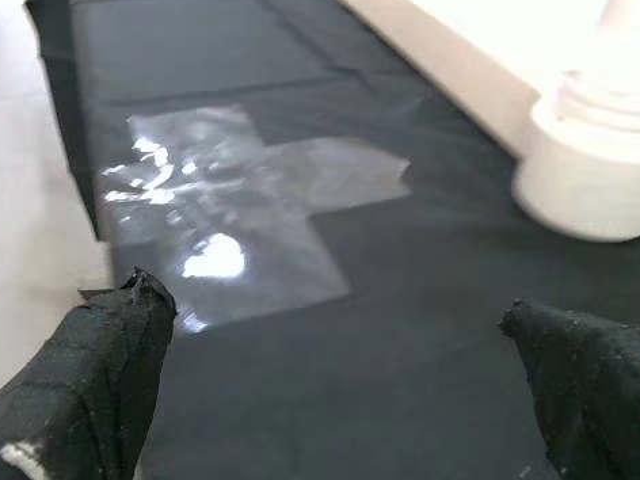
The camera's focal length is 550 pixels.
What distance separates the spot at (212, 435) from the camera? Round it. 7 inches
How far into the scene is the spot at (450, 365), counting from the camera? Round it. 8 inches
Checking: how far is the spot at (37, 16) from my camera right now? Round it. 31 inches
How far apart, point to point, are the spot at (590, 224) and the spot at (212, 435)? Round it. 8 inches
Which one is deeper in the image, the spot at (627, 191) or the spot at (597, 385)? the spot at (627, 191)
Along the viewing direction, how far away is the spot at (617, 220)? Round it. 10 inches
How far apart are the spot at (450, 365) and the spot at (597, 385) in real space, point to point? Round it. 5 inches
